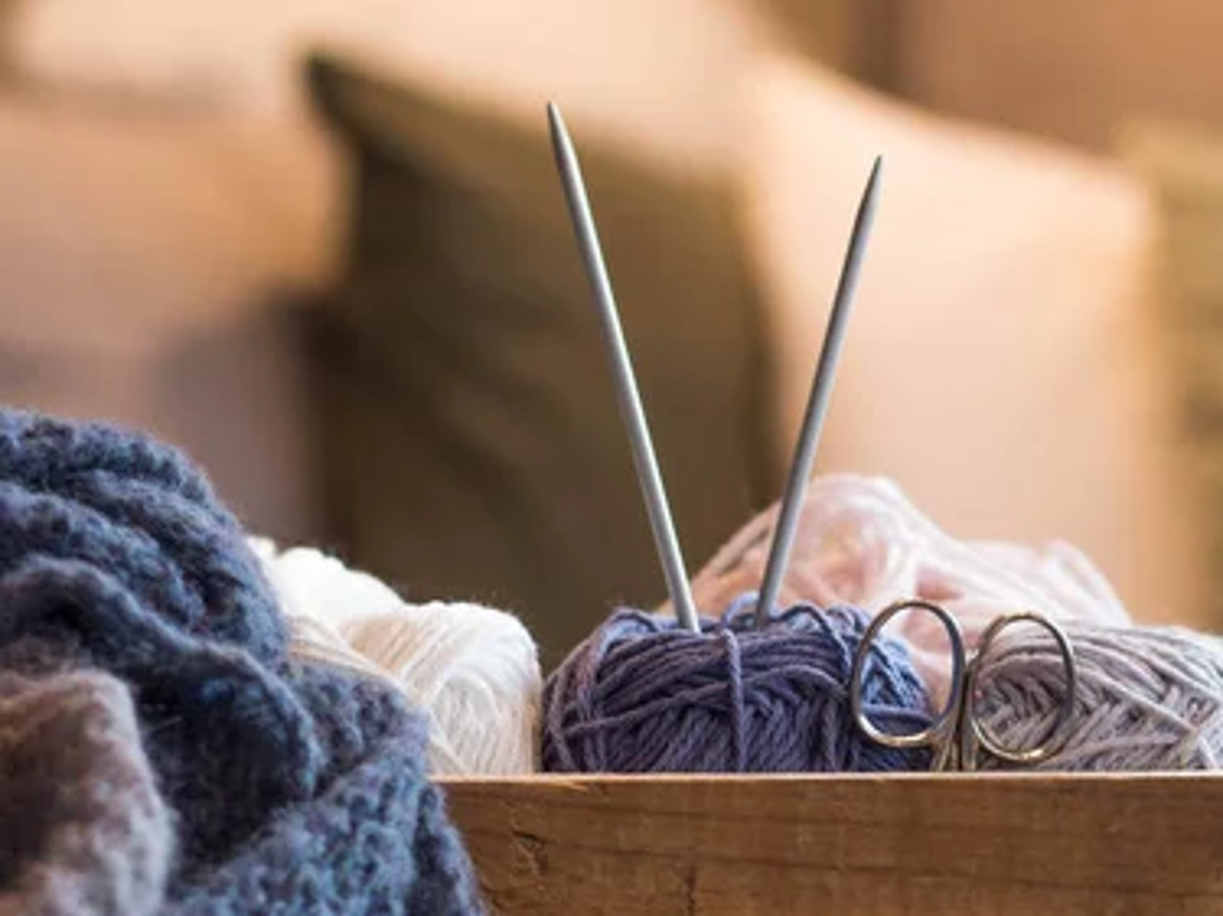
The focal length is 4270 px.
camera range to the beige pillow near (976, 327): 229.5 centimetres
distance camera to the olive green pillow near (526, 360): 224.7 centimetres
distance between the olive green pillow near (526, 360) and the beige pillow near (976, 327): 24.3 centimetres
